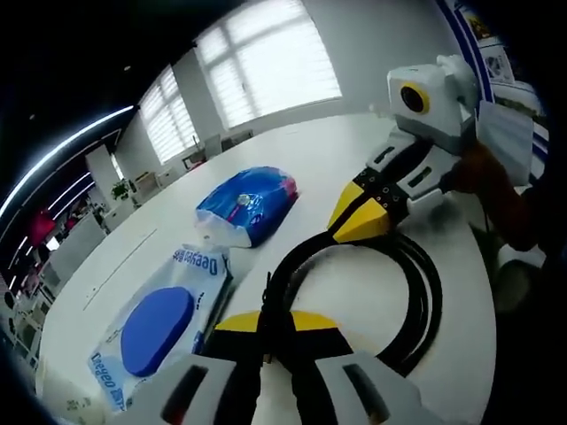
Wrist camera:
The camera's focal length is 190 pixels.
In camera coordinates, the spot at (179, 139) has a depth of 3.04 m.
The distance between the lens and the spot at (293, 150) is 0.55 m.
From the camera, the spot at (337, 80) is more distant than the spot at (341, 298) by 1.34 m.
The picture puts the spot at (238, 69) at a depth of 1.80 m.
